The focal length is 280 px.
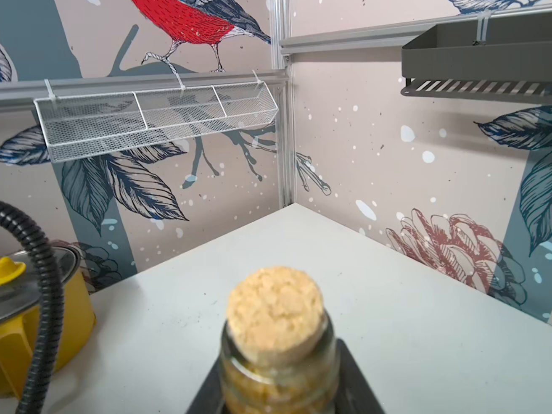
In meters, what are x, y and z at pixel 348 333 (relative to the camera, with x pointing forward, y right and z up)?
(0.457, 0.116, -0.187)

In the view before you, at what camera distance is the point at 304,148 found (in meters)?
0.81

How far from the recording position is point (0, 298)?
386 millimetres

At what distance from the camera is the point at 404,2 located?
500mm

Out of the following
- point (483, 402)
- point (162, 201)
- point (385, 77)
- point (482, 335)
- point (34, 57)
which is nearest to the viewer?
point (483, 402)

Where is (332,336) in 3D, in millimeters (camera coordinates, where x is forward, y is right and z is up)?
(73, 14, -31)

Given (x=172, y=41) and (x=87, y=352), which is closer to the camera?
(x=87, y=352)

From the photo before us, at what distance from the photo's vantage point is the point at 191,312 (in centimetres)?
51.3

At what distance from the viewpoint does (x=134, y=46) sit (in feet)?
1.81

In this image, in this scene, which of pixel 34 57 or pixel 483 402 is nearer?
pixel 483 402

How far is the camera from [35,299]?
1.262 ft

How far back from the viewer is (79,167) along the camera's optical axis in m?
0.56

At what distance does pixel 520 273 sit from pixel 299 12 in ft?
2.27

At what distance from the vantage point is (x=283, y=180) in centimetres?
87.8

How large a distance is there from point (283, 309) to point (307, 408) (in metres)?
0.02

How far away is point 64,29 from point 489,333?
83.9 centimetres

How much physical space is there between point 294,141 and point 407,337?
554mm
